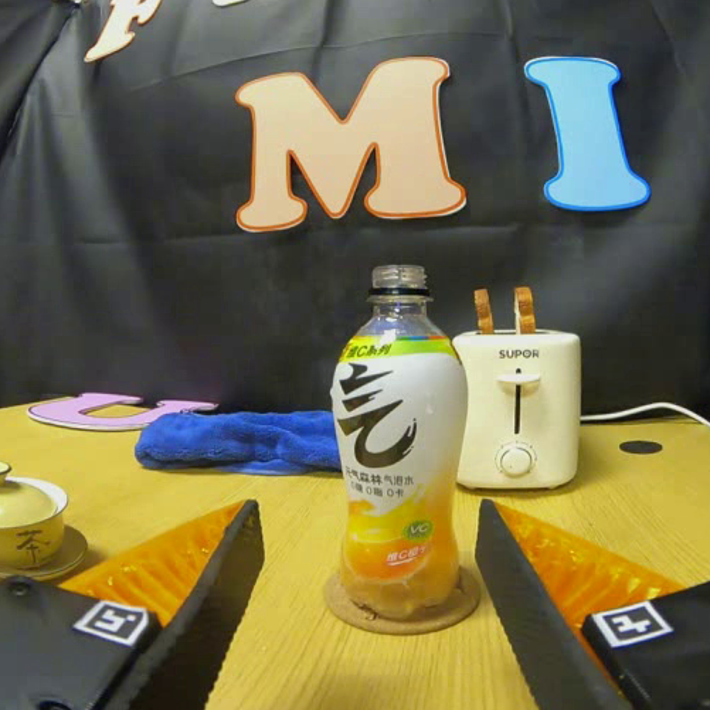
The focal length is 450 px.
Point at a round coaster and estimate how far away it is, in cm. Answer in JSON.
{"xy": [401, 617], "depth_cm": 19.9}
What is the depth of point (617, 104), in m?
0.627
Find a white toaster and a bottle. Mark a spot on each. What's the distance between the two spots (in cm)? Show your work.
White toaster: pixel (519, 408), depth ≈ 41.4 cm
Bottle: pixel (397, 458), depth ≈ 19.5 cm
Gap across the image ≈ 12.9 cm
Depth gap = 41.4 − 19.5 = 21.9 cm
Distance = √(gap across the image² + depth gap²) = √(12.9² + 21.9²) = 25.4 cm
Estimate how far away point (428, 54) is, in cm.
67.2
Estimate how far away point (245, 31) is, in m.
0.720
